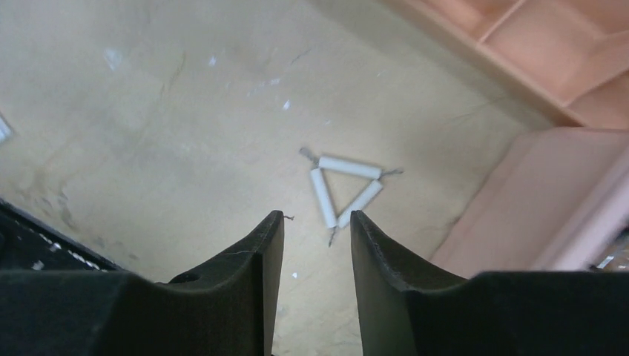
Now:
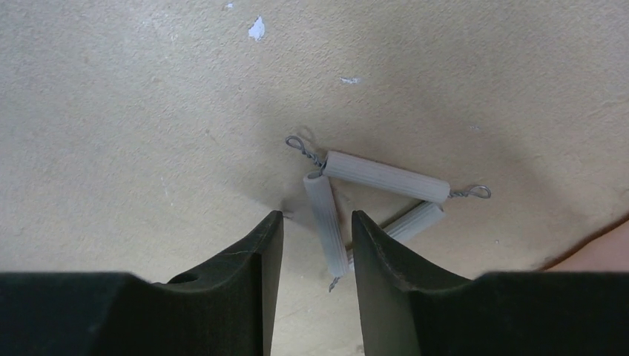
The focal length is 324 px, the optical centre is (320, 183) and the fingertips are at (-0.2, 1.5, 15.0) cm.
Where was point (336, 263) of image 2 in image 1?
[329, 218]
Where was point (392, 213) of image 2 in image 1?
[355, 186]
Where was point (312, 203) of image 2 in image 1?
[313, 182]
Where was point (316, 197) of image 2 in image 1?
[315, 179]
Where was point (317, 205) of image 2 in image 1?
[316, 183]
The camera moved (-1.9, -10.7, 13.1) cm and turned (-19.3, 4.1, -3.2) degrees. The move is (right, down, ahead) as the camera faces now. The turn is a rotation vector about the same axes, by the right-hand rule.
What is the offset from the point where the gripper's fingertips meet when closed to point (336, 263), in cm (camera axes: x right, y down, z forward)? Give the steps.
Match in image 1: (329, 218)
Lens distortion: small
Without the rotation = (329, 218) rotated by (19.3, -4.1, 3.2) degrees = (307, 107)
Shift in y = 107 - 263 = -156 px
Pixels from centre = 107 - 183 = -76 px
Depth = (focal length · move down - pixels from centre · move ahead) / shift = (324 · (-10.7) - (-76) · 13.1) / (-156) = (-3466.8 - (-995.6)) / (-156) = -2471.2 / (-156) = 15.8 cm
Right of the camera = (x - centre x) · depth / focal length = (336 - 320) · 15.8 / 324 = 0.8 cm
Down from the camera = (y - centre y) · depth / focal length = (263 - 183) · 15.8 / 324 = 3.9 cm
Offset = (right, down, depth) - fingertips = (0.8, 3.9, 15.8) - (-0.2, 1.5, 15.0) = (1.0, 2.4, 0.8) cm
Is that point where the fingertips would close? no
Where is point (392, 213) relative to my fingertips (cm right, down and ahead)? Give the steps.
Match in image 1: (355, 186)
Lens distortion: small
Without the rotation = (355, 186) rotated by (19.3, -4.1, 3.2) degrees = (336, 75)
Shift in y = 75 - 213 = -138 px
Pixels from centre = 75 - 183 = -108 px
Depth = (focal length · move down - pixels from centre · move ahead) / shift = (324 · (-10.7) - (-108) · 13.1) / (-138) = (-3466.8 - (-1414.8)) / (-138) = -2052 / (-138) = 14.9 cm
Right of the camera = (x - centre x) · depth / focal length = (392 - 320) · 14.9 / 324 = 3.3 cm
Down from the camera = (y - centre y) · depth / focal length = (213 - 183) · 14.9 / 324 = 1.4 cm
Offset = (right, down, depth) - fingertips = (3.3, 1.4, 14.9) - (-0.2, 1.5, 15.0) = (3.5, -0.1, -0.1) cm
Is that point where the fingertips would close? maybe
